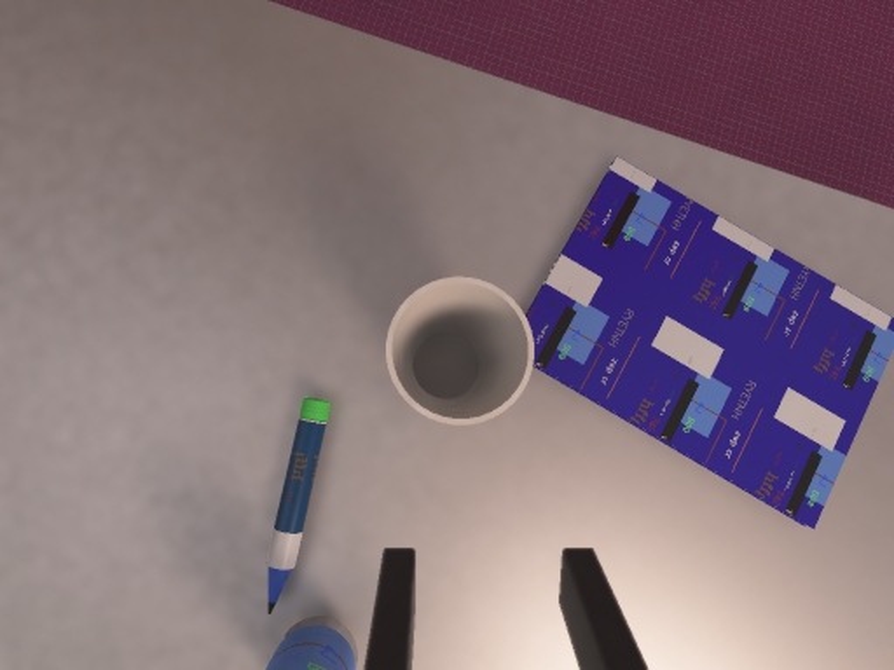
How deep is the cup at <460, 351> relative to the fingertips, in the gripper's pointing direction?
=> About 27.1 cm, forward only.
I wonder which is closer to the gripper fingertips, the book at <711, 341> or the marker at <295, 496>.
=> I'd say the marker.
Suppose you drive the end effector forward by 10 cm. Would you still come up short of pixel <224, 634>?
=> Yes
